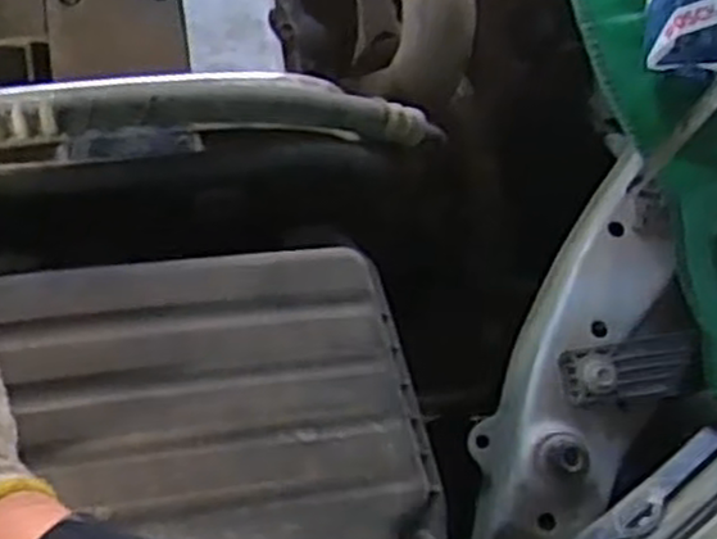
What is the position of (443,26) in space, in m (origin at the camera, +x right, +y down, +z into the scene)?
(0.051, -0.149, 0.598)

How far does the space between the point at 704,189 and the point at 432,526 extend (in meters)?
0.252

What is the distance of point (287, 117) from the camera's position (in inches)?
20.40

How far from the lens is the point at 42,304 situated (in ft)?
1.505

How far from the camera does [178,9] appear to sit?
1.827 feet

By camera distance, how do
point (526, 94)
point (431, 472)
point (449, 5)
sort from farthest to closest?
1. point (526, 94)
2. point (449, 5)
3. point (431, 472)

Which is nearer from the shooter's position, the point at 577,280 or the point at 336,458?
the point at 336,458

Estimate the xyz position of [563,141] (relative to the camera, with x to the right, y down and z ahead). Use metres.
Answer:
(0.145, -0.091, 0.699)

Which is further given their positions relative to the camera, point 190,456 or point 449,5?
point 449,5

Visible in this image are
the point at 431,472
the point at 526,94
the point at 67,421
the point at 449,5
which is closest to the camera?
the point at 67,421

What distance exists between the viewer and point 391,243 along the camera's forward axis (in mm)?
668

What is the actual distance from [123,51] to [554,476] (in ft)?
1.096

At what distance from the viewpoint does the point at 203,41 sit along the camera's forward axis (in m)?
0.554

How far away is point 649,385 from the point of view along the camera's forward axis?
0.558 m

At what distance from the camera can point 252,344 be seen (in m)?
0.485

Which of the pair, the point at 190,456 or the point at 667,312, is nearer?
the point at 190,456

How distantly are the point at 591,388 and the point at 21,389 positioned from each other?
30.1cm

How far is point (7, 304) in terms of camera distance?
1.487ft

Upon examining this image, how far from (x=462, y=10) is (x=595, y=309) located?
19.7 cm

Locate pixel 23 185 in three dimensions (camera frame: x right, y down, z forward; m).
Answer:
(-0.172, -0.043, 0.487)

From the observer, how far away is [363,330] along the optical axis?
1.674 feet

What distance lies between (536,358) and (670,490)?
0.097 meters

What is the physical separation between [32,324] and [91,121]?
0.347 ft
